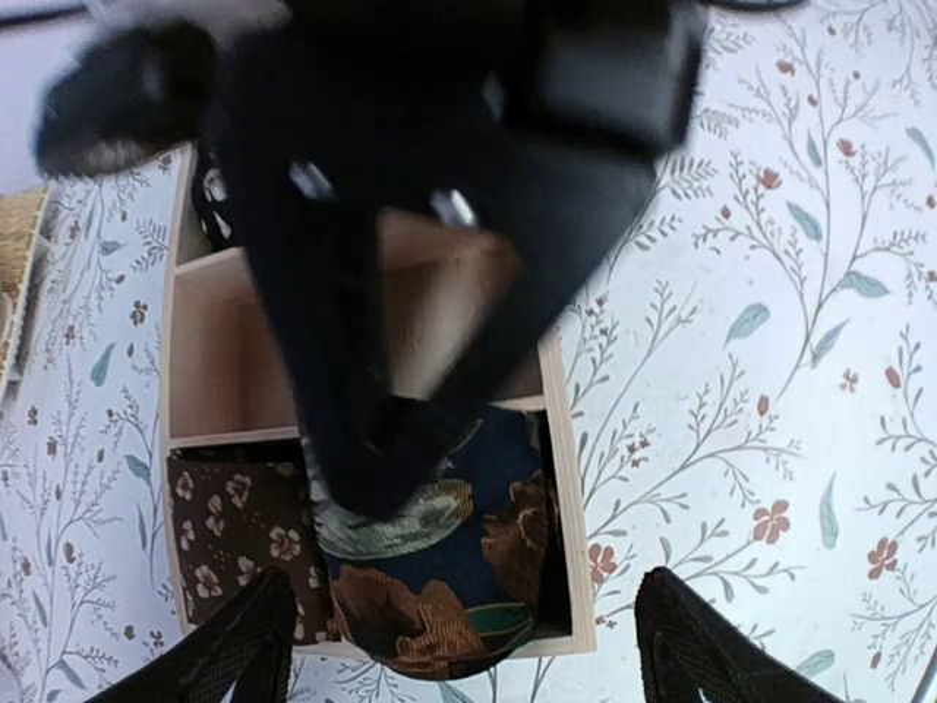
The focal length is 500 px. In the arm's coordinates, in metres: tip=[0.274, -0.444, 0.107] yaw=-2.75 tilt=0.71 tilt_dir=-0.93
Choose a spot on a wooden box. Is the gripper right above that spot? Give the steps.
Wooden box: pixel (226, 391)
Going straight down, the gripper lands at: (484, 575)
Offset right in the image ≈ -0.133 m
Offset up in the image ≈ 0.058 m
Image right, in the arm's axes = (cos(yaw), sin(yaw)) = (cos(-2.75), sin(-2.75)) = (-0.924, -0.382)
Image up, in the arm's axes = (-sin(yaw), cos(yaw)) = (0.382, -0.924)
Move = offset right × image right + offset up × image up = -0.133 × (-0.924, -0.382) + 0.058 × (0.382, -0.924) = (0.145, -0.003) m
Target = tip + move = (0.274, -0.444) + (0.145, -0.003) = (0.419, -0.447) m
Distance to move = √(0.145² + (-0.003)²) = 0.145 m
Lined up (within 0.02 m)? 0.145 ≥ 0.02, so no
